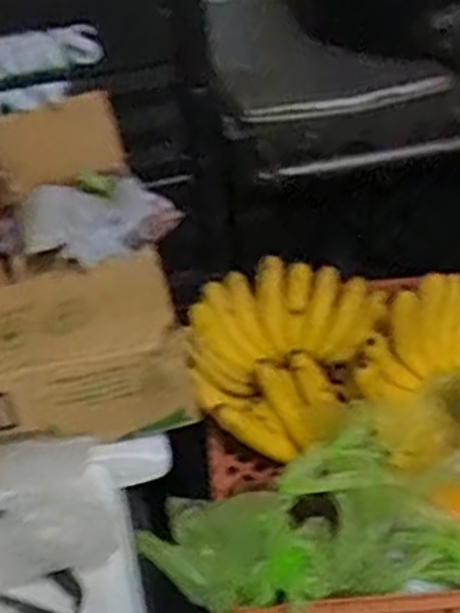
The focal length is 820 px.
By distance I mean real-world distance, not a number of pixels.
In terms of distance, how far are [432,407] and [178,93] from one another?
0.61 metres

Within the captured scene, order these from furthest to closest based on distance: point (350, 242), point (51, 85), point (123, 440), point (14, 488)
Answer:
1. point (350, 242)
2. point (51, 85)
3. point (123, 440)
4. point (14, 488)

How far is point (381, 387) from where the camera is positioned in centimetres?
103.8

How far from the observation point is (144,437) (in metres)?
0.81

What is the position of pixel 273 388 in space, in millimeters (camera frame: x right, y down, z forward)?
(57, 107, 1054)

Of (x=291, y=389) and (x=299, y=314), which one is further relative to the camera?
(x=299, y=314)

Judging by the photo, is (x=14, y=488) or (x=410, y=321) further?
(x=410, y=321)

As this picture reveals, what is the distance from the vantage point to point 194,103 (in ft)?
4.29

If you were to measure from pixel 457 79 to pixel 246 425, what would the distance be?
92.7 cm

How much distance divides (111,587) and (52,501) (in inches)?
4.53

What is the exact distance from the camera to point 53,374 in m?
0.75

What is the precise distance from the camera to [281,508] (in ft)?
2.88

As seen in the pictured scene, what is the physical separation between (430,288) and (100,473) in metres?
0.52

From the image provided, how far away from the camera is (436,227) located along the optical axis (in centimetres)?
181.7

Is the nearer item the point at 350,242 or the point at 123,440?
the point at 123,440

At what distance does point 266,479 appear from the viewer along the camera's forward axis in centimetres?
108.6

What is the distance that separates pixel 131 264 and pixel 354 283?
0.49 meters

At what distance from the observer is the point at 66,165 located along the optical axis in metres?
0.90

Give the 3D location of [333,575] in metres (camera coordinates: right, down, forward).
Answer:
(0.109, 0.281, 0.828)

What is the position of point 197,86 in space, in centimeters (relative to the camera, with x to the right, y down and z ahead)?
(-4.7, -32.0, 128.7)

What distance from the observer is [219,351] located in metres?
1.11

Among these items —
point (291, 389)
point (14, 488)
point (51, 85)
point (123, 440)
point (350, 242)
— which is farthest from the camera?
point (350, 242)

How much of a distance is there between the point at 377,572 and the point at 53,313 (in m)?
0.42
